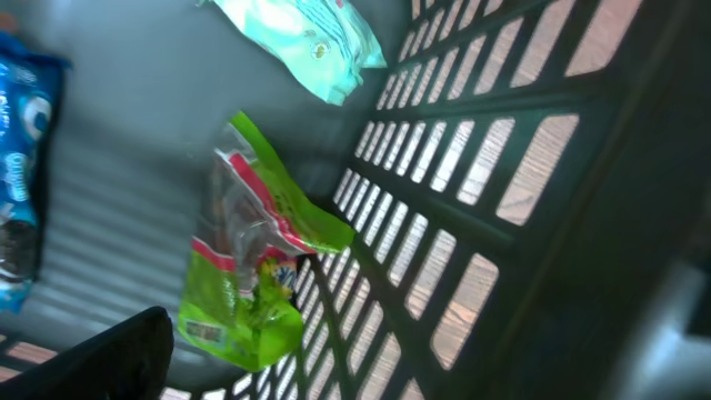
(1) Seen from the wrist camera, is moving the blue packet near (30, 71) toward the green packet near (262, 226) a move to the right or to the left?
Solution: right
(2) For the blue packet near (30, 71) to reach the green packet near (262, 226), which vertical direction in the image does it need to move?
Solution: down
